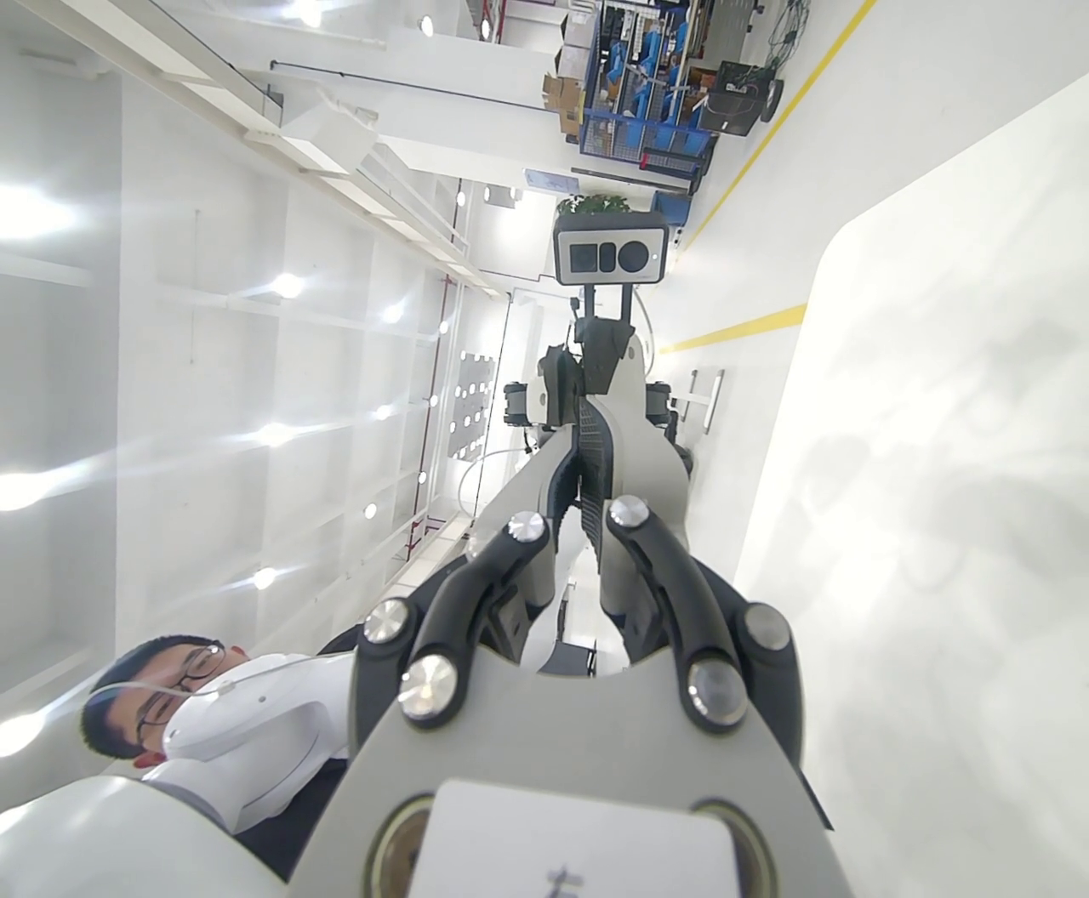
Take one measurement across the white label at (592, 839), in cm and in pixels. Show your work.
Physical size ≈ 3.7 cm
Edge pixels: (424, 839), (730, 839)
Size in pixels = 730 - 424 = 306 px
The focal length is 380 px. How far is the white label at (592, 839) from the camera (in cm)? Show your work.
Depth = focal length * physical size / size in pixels = 380 * 3.7 / 306 = 4.6 cm
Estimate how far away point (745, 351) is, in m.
2.44
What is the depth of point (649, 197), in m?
5.23
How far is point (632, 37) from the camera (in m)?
3.96
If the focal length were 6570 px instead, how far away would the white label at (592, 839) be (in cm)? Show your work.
Depth = focal length * physical size / size in pixels = 6570 * 3.7 / 306 = 79.4 cm
